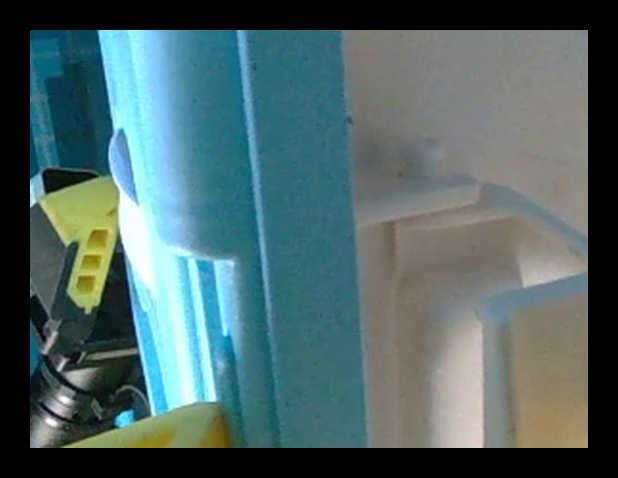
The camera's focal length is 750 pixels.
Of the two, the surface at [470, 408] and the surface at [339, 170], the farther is the surface at [470, 408].
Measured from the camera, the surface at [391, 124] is 4.1 inches away.
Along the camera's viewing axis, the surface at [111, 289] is 16.5 inches out.
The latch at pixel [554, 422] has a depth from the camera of 3.1 inches.
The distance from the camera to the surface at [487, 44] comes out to 4.2 inches.
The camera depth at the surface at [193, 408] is 3.5 inches.
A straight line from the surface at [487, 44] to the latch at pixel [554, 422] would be 2.2 inches long.
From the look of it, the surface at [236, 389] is 3.3 inches from the camera.
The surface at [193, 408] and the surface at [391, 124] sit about 1.8 inches from each other.
